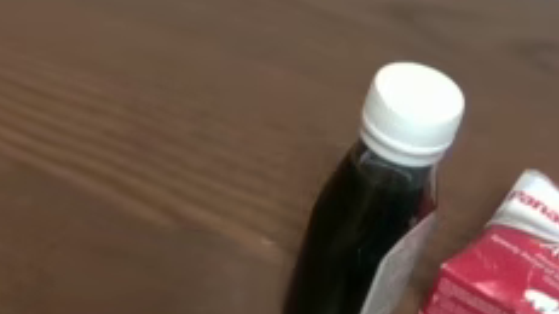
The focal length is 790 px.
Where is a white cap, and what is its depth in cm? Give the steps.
Pixel: (410, 117)
Endpoints: (393, 161), (428, 69)
Size in pixels = √((428 - 393)² + (161 - 69)²) = 98 px
Real size ≈ 3.2 cm
Distance = focal length × real size / size in pixels = 790 × 3.2 / 98 = 25.8 cm
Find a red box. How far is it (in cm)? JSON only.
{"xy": [528, 295], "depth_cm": 28.6}
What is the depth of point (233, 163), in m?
0.376
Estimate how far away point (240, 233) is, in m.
0.339
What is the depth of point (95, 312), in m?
0.292
